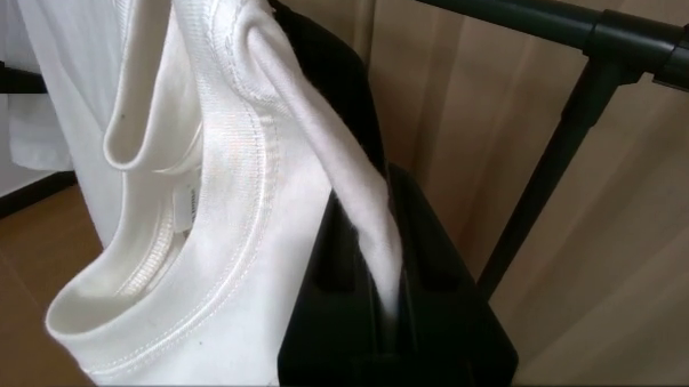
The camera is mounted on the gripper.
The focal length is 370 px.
the depth at the point at <343, 15>?
About 71.8 cm.
Who's closer to the camera, the point at <32, 349> or the point at <347, 15>?
The point at <347, 15>.
Let me check the distance from the point at <347, 15> to the point at <552, 376>.
About 109.3 cm.
Taking the point at <623, 72> as the closer one, how much farther is the point at <504, 214>?
About 60.1 cm.
What's the distance from my viewpoint to the point at <40, 290>?
About 125.6 cm.
Say the depth of the point at <552, 376>.
About 104.2 cm.
Say how far the point at <623, 72> is from the point at <40, 290>.
About 164.4 cm.
